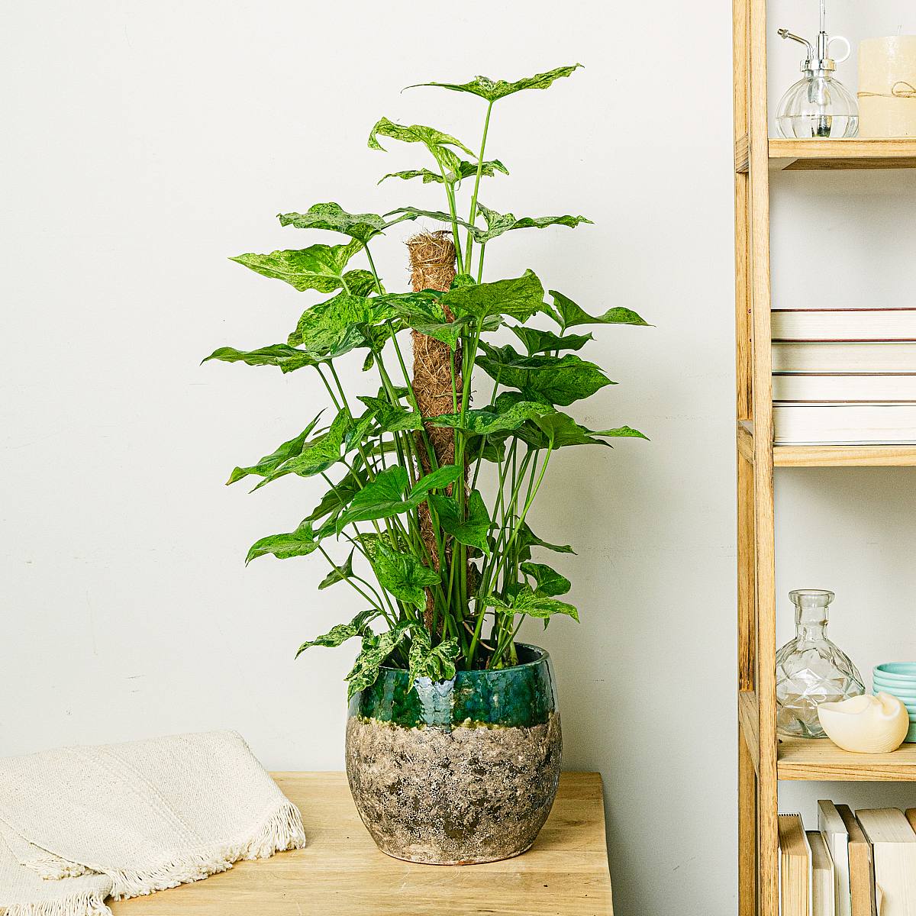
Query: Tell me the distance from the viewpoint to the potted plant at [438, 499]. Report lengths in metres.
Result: 1.89 meters
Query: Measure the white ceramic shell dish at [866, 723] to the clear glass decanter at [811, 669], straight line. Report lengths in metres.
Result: 0.16 meters
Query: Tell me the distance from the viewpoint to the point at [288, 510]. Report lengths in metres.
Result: 2.38 meters
